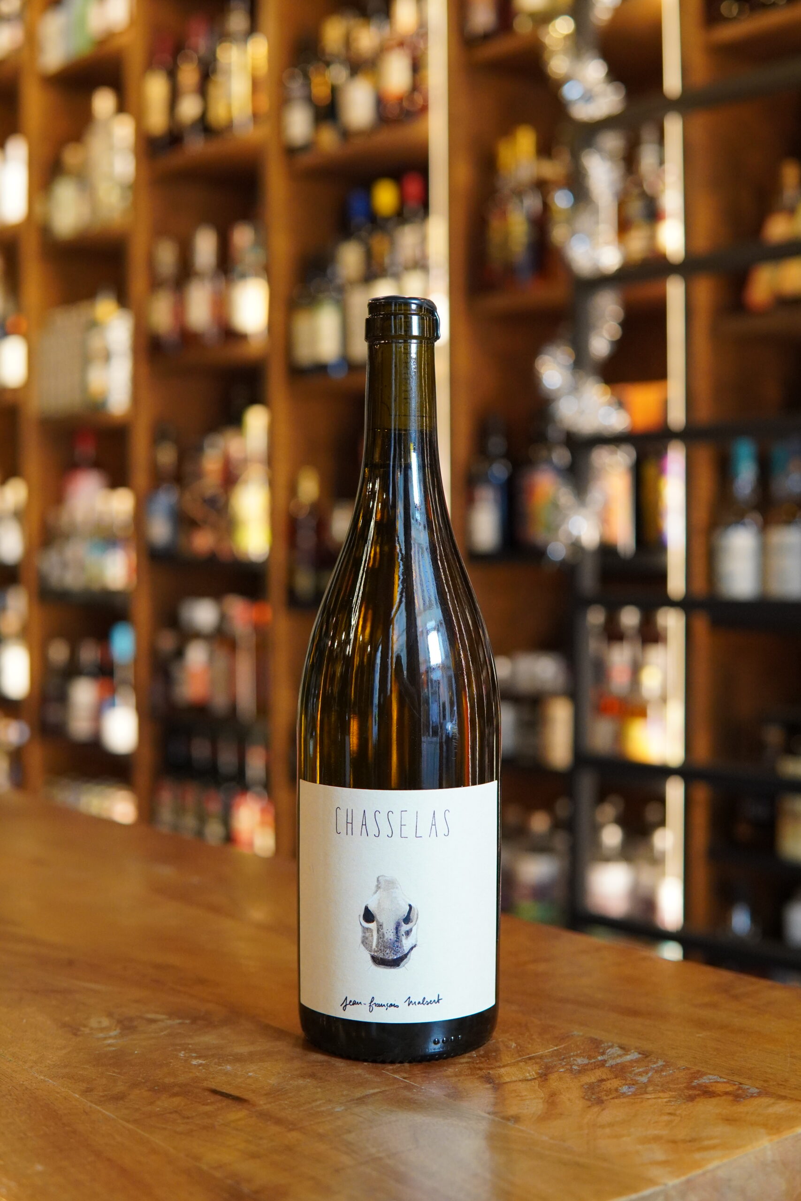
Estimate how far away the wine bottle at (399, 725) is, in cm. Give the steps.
Edge pixels: (399, 296), (395, 1063)
Real size ≈ 31.3 cm
Apparent size = sqrt((399 - 395)^2 + (1063 - 296)^2) = 767 px
Focal length ≈ 1500 px
Depth = focal length * real size / apparent size = 1500 * 31.3 / 767 = 61.2 cm
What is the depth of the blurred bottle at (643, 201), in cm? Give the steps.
Edge pixels: (644, 123), (638, 262)
Real size ≈ 22.9 cm
Apparent size = sqrt((644 - 638)^2 + (262 - 123)^2) = 139 px
Depth = focal length * real size / apparent size = 1500 * 22.9 / 139 = 247.1 cm
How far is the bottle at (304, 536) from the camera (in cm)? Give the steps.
Edge pixels: (304, 466), (304, 607)
Real size ≈ 29.8 cm
Apparent size = 607 - 466 = 141 px
Depth = focal length * real size / apparent size = 1500 * 29.8 / 141 = 317.0 cm
